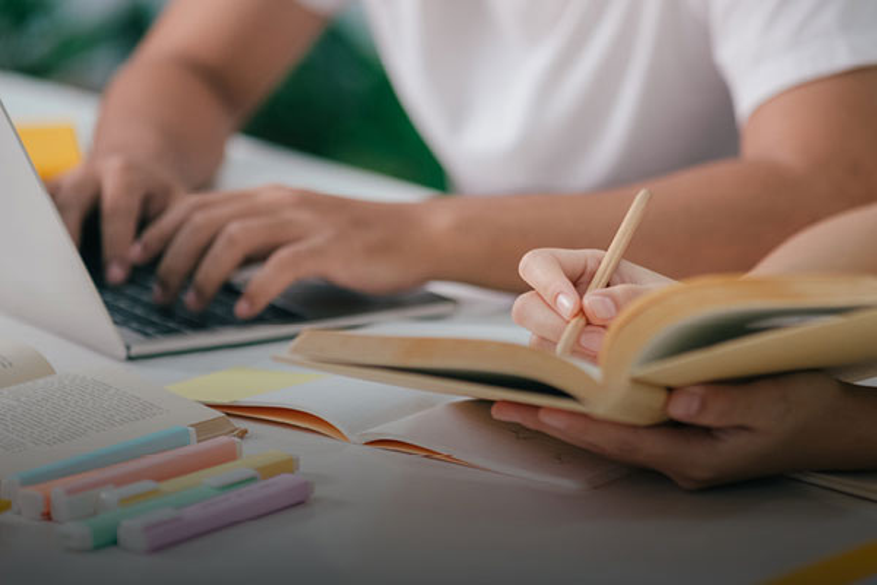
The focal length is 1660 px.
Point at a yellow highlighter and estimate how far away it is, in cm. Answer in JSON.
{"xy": [196, 478], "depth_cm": 94.7}
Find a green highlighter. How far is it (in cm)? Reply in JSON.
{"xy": [180, 499], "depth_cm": 92.0}
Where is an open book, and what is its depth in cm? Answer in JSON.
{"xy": [396, 420], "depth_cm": 107.3}
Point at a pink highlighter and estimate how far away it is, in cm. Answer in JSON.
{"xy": [119, 476], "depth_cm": 94.3}
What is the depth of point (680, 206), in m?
1.456
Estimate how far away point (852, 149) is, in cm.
148.5
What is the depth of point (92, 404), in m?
1.069
